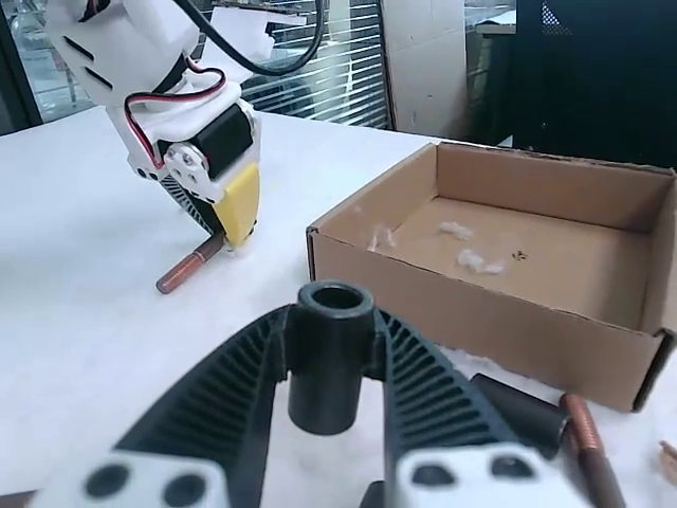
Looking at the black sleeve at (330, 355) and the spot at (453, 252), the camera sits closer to the black sleeve at (330, 355).
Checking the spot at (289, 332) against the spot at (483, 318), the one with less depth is the spot at (289, 332).
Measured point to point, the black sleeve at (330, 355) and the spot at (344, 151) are 39.6 cm apart.
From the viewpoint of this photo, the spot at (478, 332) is 21.0 cm away.
